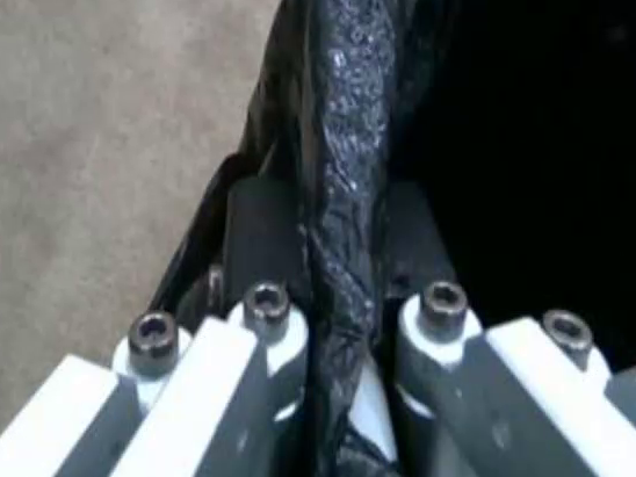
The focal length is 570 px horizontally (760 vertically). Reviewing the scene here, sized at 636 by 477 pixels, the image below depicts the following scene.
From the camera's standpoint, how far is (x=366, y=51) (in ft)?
0.333

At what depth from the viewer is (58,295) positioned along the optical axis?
44.6 centimetres

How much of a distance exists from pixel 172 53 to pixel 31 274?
25.9 centimetres

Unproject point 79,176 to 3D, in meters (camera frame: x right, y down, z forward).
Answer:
(-0.217, -0.042, 0.499)

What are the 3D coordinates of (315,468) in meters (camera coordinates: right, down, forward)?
(-0.001, 0.025, 0.086)

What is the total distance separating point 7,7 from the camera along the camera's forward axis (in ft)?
1.798

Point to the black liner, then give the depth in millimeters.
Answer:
[341, 136], 96 millimeters

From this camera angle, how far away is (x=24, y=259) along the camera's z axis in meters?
0.445

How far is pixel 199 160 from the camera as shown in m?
0.566

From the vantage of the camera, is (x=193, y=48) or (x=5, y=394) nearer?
(x=5, y=394)

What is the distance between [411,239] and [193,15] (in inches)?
24.09

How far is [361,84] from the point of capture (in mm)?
99

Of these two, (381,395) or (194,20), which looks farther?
(194,20)

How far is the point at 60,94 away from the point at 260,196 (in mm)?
493

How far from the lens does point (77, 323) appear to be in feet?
1.450

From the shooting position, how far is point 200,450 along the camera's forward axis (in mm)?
67

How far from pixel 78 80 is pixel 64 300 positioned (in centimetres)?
19.0

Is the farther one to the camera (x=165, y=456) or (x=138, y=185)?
(x=138, y=185)
